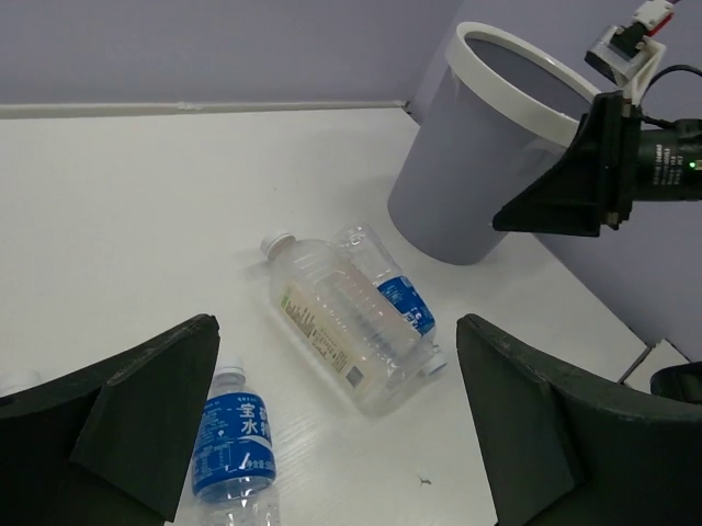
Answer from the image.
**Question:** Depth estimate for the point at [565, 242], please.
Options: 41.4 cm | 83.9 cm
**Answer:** 83.9 cm

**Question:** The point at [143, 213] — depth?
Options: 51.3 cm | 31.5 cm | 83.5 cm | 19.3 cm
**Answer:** 51.3 cm

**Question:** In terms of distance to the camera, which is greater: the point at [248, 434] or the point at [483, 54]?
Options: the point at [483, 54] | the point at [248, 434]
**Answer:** the point at [483, 54]

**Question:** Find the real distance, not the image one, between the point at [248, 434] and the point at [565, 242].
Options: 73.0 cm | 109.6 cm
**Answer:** 73.0 cm

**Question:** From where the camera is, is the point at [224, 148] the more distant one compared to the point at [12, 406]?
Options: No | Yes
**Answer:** Yes

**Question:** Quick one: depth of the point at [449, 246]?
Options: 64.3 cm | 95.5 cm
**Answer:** 64.3 cm

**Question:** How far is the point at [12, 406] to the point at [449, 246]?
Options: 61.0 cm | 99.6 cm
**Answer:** 61.0 cm

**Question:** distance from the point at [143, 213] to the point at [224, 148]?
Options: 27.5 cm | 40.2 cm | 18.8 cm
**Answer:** 18.8 cm

